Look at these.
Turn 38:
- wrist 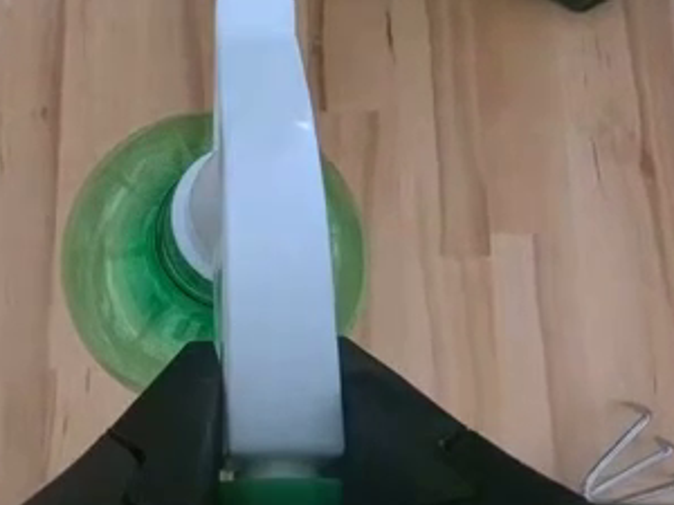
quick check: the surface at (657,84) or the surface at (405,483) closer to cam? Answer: The surface at (405,483).
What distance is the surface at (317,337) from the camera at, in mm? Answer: Around 88 millimetres.
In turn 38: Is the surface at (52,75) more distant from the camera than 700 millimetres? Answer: Nope.
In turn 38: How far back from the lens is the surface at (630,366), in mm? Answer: Around 408 millimetres.
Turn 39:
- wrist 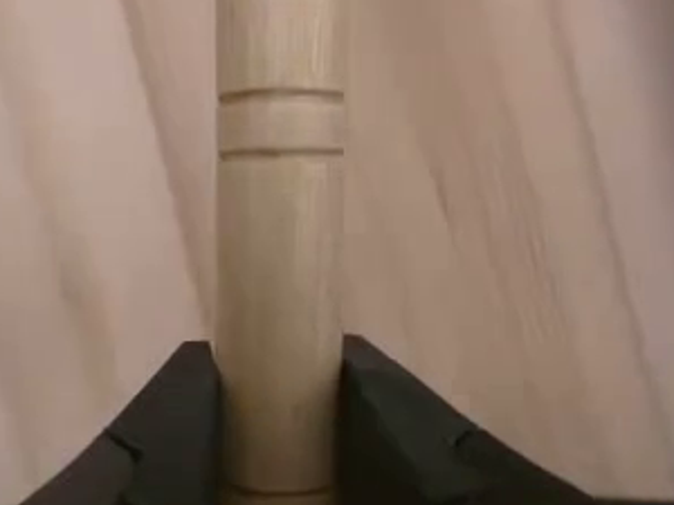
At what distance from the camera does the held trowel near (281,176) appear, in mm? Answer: Around 88 millimetres.
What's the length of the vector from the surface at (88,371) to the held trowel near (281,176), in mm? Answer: Around 103 millimetres.
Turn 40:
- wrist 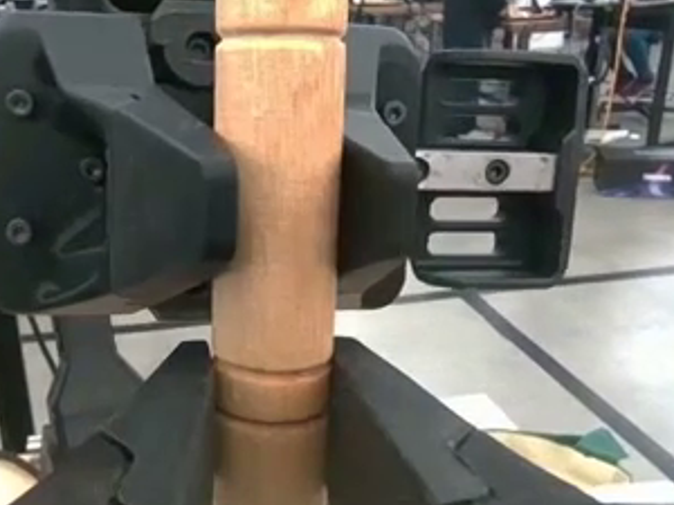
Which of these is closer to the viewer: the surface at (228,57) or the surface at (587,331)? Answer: The surface at (228,57).
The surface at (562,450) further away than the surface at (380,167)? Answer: Yep.
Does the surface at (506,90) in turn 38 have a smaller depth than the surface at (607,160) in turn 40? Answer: Yep.
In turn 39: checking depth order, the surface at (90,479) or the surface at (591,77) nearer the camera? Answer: The surface at (90,479).
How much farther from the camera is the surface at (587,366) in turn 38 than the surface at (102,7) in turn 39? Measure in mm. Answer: 238 millimetres.
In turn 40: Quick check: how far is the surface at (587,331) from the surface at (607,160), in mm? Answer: Around 1835 millimetres.
